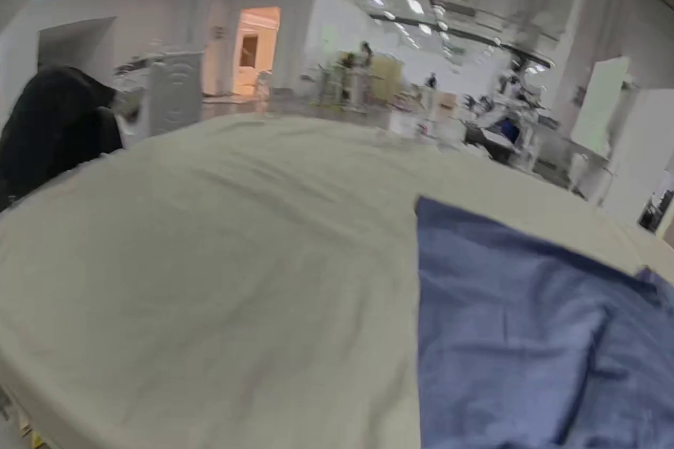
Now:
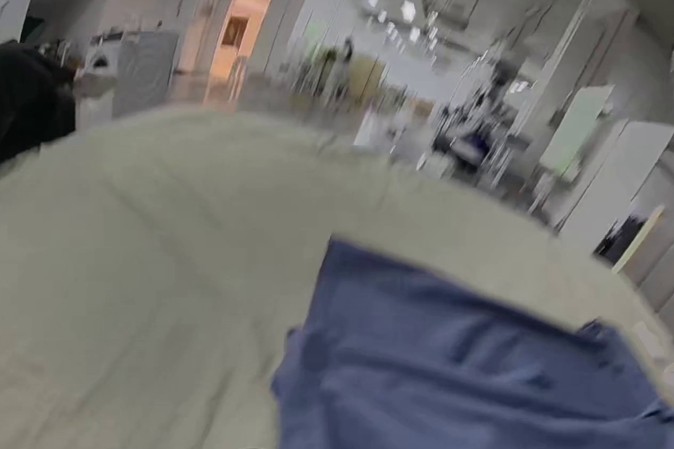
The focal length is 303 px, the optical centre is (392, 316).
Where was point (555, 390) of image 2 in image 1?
[622, 315]
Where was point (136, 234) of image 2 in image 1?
[246, 203]
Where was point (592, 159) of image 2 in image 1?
[621, 133]
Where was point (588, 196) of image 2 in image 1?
[622, 169]
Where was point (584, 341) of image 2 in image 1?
[639, 283]
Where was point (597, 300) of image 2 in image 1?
[645, 257]
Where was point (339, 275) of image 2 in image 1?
[434, 225]
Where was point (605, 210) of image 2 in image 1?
[641, 182]
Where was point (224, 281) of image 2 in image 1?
[342, 230]
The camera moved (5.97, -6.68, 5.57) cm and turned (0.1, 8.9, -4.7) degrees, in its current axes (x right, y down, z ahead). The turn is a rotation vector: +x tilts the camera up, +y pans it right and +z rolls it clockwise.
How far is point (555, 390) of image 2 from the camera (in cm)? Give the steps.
Same point in image 1: (622, 315)
Lens distortion: too large to triangulate
Estimated depth ≈ 32.8 cm
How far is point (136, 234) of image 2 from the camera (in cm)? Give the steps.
Same point in image 1: (246, 203)
Lens distortion: too large to triangulate
Estimated depth ≈ 24.1 cm
